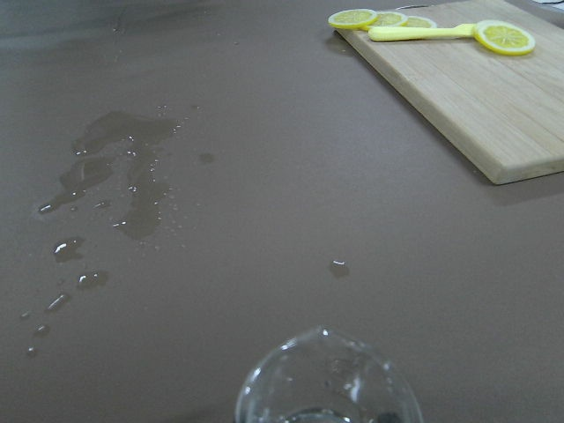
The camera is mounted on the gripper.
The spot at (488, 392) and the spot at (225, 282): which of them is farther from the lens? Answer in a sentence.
Comparing the spot at (225, 282) and the spot at (488, 392), the more distant object is the spot at (225, 282).

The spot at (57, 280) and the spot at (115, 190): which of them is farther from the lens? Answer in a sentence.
Comparing the spot at (115, 190) and the spot at (57, 280), the more distant object is the spot at (115, 190).

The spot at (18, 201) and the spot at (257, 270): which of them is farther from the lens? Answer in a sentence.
Comparing the spot at (257, 270) and the spot at (18, 201), the more distant object is the spot at (18, 201).

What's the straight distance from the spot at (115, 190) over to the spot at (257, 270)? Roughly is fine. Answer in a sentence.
The segment joining the spot at (115, 190) and the spot at (257, 270) has a length of 5 inches.

